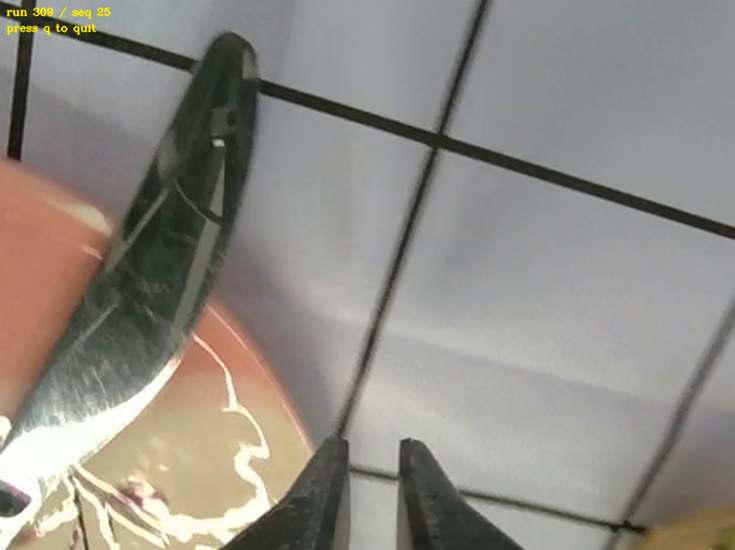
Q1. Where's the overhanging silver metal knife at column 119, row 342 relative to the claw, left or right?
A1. left

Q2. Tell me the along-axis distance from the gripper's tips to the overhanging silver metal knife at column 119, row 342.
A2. approx. 0.6 inches

